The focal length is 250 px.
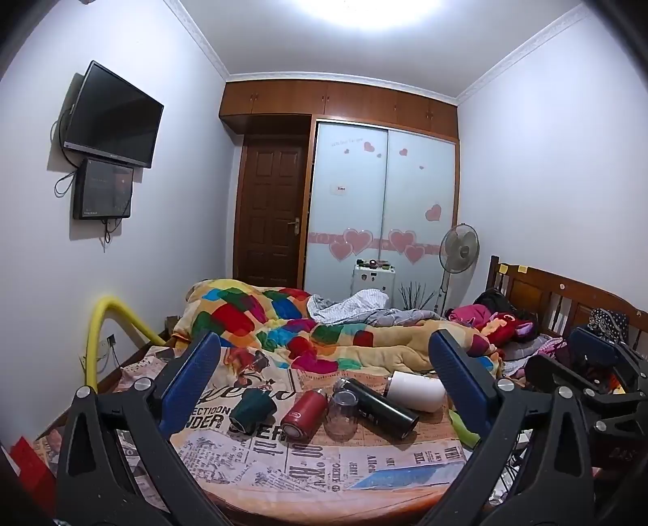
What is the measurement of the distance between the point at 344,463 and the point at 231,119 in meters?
2.85

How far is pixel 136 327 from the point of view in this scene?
118.6 centimetres

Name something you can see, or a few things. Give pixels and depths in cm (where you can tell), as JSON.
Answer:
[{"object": "black flask", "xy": [379, 407], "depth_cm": 43.6}, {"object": "clear glass", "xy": [342, 414]}, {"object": "white flask", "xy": [415, 389], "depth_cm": 46.9}, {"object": "red flask", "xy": [303, 414], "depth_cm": 40.9}, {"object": "colourful quilt", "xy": [284, 324], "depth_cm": 111.5}, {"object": "dark green cup", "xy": [252, 410], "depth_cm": 40.9}]

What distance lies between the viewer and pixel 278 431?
1.359 feet

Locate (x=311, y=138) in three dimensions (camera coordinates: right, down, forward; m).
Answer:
(-0.128, -1.164, 2.164)

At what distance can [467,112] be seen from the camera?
6.214 ft

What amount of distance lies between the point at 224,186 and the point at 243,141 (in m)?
0.66

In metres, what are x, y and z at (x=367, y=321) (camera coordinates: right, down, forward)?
(0.186, 0.264, 1.062)

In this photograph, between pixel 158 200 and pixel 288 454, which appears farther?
pixel 158 200

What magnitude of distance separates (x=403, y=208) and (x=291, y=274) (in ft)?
4.95

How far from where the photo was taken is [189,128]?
165.2 cm

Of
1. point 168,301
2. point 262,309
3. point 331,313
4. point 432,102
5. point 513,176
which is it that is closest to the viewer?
point 262,309

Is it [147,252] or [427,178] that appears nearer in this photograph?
[147,252]

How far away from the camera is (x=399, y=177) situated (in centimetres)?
224.9

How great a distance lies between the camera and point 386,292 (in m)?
2.07

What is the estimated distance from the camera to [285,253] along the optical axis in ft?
9.77

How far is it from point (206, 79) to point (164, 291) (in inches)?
74.55

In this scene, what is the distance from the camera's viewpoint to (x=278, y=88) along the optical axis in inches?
81.85
